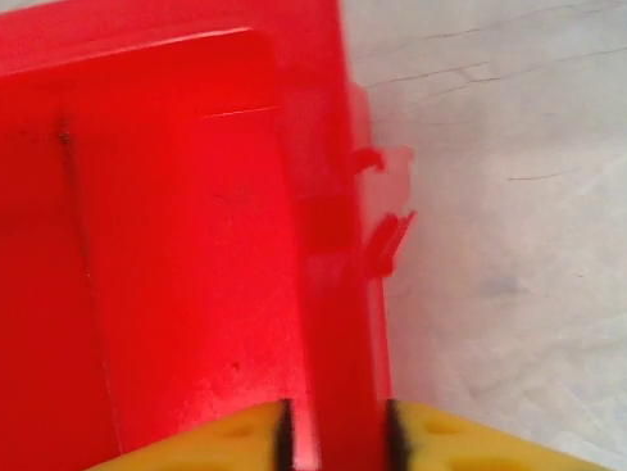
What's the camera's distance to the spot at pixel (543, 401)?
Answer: 147 millimeters
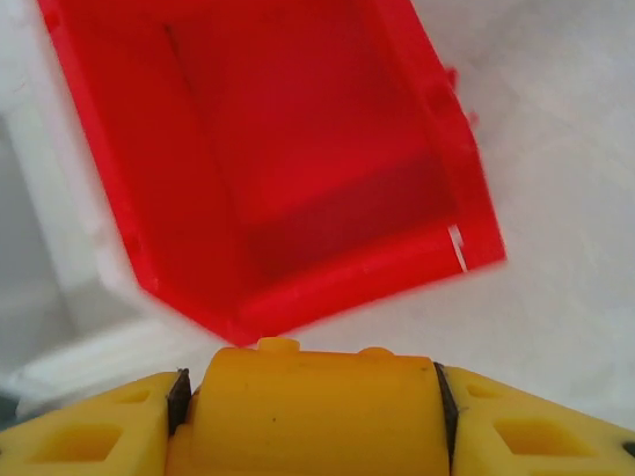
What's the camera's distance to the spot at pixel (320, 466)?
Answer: 77 millimeters
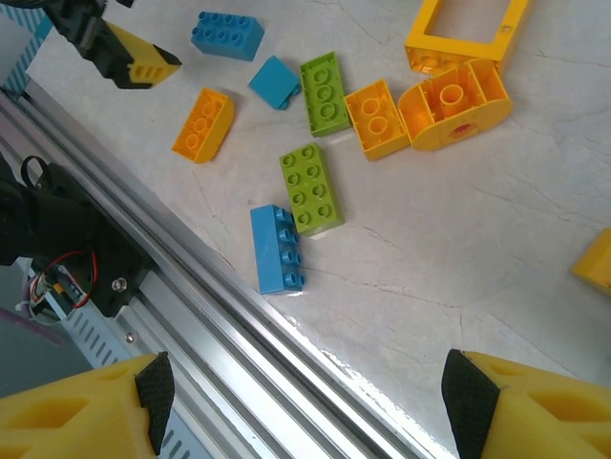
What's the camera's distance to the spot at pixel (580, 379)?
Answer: 211 millimeters
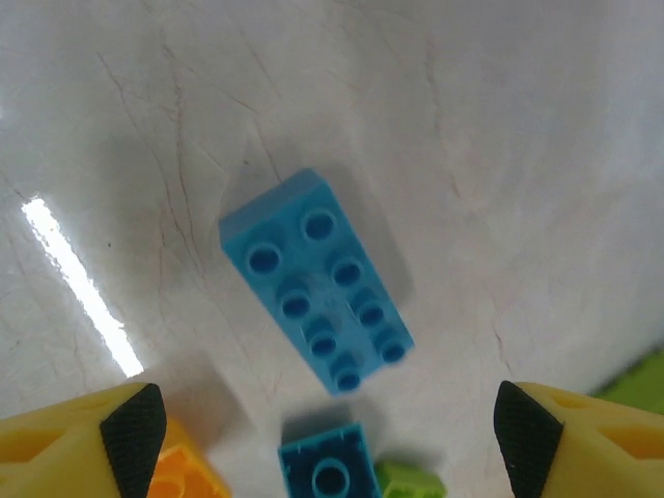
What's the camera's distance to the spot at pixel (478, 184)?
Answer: 136 millimeters
